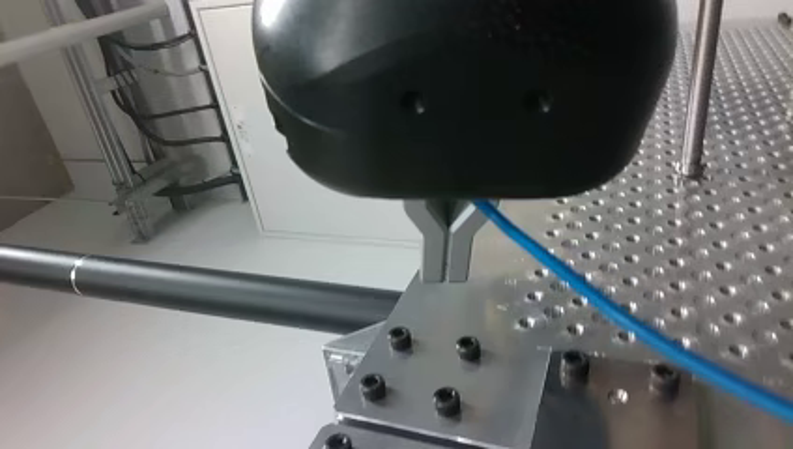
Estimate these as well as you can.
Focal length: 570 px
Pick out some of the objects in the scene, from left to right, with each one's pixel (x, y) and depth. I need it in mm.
metal post: [14, 51]; 1432 mm
metal post: [111, 148]; 1813 mm
black tube: [229, 178]; 1994 mm
white cabinet: [285, 199]; 1735 mm
black tube: [313, 305]; 332 mm
black bolt: [373, 388]; 215 mm
black bolt: [399, 337]; 240 mm
black bolt: [447, 401]; 210 mm
black bolt: [468, 348]; 228 mm
gray metal plate: [502, 395]; 212 mm
black bolt: [575, 363]; 207 mm
gray metal plate: [616, 408]; 194 mm
black bolt: [664, 380]; 195 mm
metal post: [706, 62]; 320 mm
gray metal plate: [707, 262]; 270 mm

